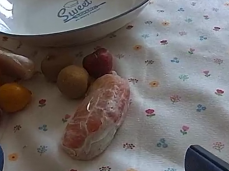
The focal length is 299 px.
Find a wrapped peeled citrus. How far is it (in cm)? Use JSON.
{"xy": [98, 117], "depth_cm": 19.4}
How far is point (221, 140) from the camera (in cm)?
18.3
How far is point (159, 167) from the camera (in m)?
0.178
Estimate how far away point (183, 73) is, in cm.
23.7
